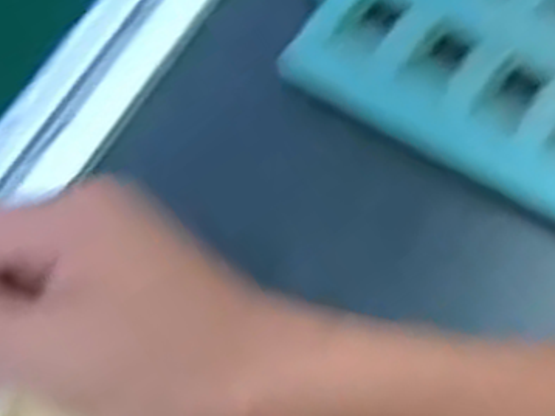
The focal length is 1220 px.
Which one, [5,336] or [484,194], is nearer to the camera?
[5,336]

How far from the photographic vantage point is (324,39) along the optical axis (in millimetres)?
481

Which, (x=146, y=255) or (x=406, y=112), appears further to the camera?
(x=406, y=112)

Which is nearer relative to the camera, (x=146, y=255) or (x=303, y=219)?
(x=146, y=255)

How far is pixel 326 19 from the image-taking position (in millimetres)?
488

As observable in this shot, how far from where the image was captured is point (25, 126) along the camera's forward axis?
47.0cm

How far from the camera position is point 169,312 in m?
0.37

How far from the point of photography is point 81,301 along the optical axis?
1.220 ft

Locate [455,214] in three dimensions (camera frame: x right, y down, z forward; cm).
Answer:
(6.7, 0.3, 46.0)

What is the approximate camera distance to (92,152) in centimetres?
46.5

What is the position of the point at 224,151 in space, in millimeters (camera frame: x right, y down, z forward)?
(-20, -22, 475)

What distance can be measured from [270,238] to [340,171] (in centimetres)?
3.8

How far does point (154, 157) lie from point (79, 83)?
42 mm

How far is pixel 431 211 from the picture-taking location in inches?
18.25

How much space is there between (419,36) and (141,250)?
16.1 centimetres

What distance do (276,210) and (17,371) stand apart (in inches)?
5.58

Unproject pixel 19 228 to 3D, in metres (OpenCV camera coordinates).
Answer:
(-0.077, 0.006, 0.381)

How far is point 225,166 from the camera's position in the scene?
475mm

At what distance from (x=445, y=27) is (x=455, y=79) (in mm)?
26

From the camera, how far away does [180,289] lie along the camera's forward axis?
37.7 cm

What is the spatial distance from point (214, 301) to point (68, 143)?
0.388 ft
